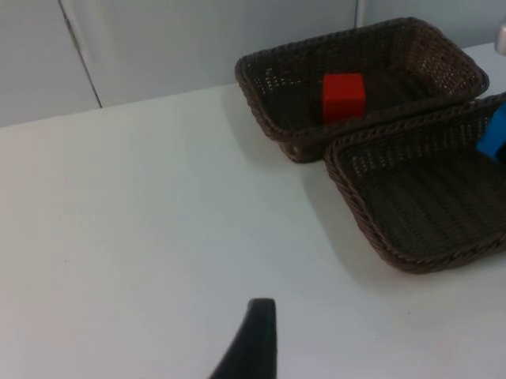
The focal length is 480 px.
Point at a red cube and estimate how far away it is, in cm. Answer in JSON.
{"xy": [343, 88], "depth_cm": 61.1}
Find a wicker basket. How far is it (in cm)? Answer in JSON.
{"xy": [415, 71], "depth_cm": 70.5}
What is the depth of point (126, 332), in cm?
48.4
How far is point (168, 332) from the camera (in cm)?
48.1
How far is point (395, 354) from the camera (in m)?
0.45
